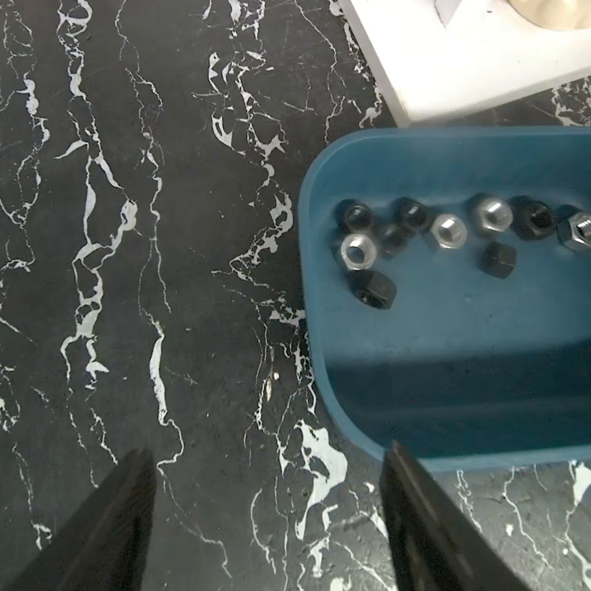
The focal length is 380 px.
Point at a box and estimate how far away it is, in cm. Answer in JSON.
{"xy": [502, 348], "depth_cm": 25.1}
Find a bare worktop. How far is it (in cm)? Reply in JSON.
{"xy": [94, 277], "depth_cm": 24.9}
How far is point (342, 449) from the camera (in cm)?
23.0
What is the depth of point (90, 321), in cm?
24.2
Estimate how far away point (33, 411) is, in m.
0.225
